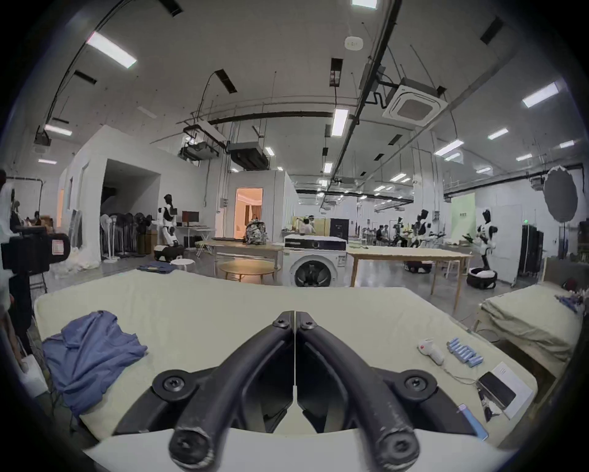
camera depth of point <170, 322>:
51 centimeters
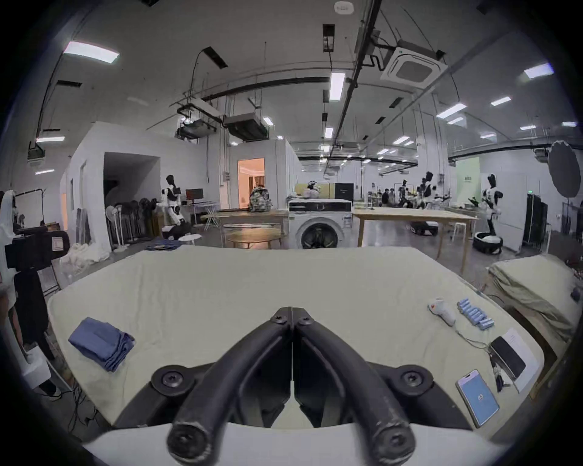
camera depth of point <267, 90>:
537 centimeters
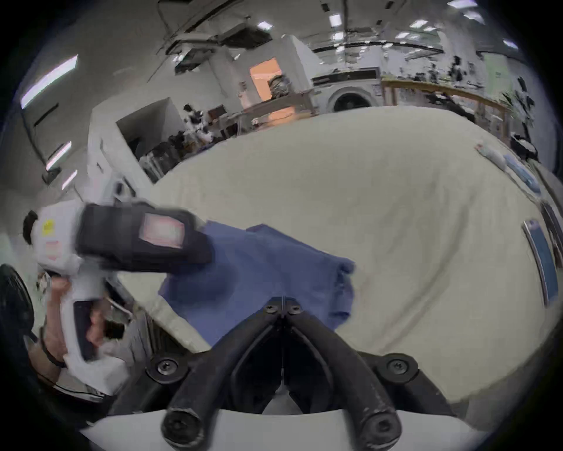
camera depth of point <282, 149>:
53 centimeters
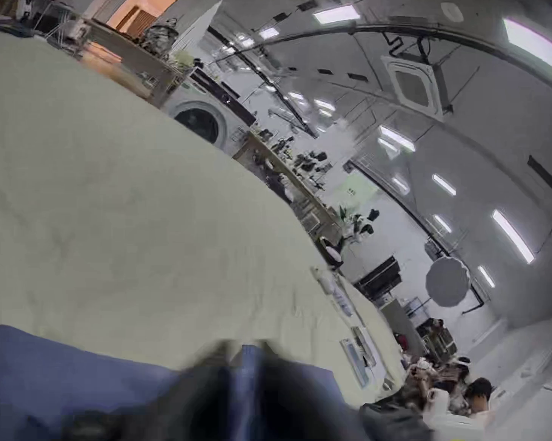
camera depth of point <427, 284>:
306 centimeters
